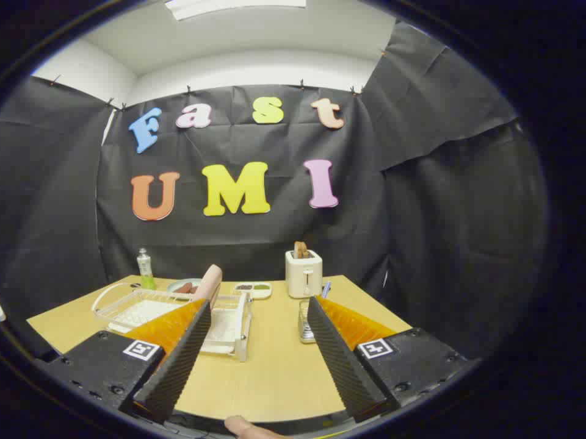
Query: Find the distance between the green bottle at (x=146, y=268) and the camera. Use cm. Tell me briefly.
Result: Its depth is about 62.9 centimetres.
Query: Tell me if the white toaster at (x=303, y=274) is beyond 30 centimetres from the camera.
Result: Yes.
Query: How far does the small square black-and-white marker at (x=141, y=350) lie from the point of view of this shot (cm)? Tell me briefly.
Result: The camera is 4.5 centimetres from the small square black-and-white marker at (x=141, y=350).
Query: Compute the norm of the vector from the small square black-and-white marker at (x=141, y=350) to the surface at (x=149, y=264). Use cm. Tell me briefly.
Result: ~82.4 centimetres
Query: I want to know how far the surface at (x=290, y=314) is from the camera. Use cm. Tell me briefly.
Result: Estimated at 55.0 centimetres.
Query: I want to know how far the surface at (x=174, y=187) is from the camera. Use cm. Tell me briefly.
Result: It's about 91.9 centimetres away.
Query: How far is the surface at (x=149, y=264) from me, looking through this camera (cm)? Tell me briefly.
Result: I'd estimate 65.1 centimetres.
